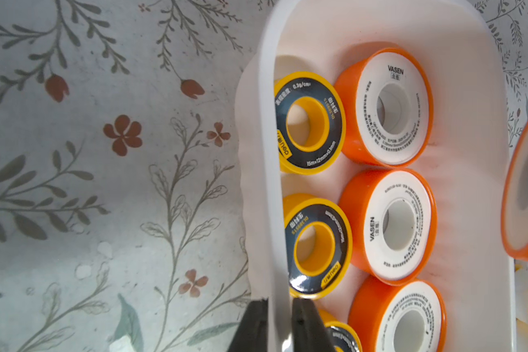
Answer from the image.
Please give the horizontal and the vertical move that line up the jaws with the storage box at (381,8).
The move is 0.049 metres to the right and 0.089 metres up.
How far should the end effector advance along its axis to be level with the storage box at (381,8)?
Approx. 0.099 metres.
